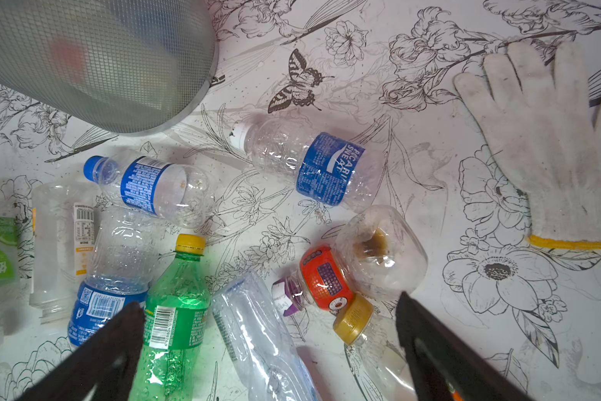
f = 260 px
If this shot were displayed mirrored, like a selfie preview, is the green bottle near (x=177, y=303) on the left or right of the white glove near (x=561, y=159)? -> right
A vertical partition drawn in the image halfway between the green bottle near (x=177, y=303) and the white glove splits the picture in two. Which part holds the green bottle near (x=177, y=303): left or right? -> left
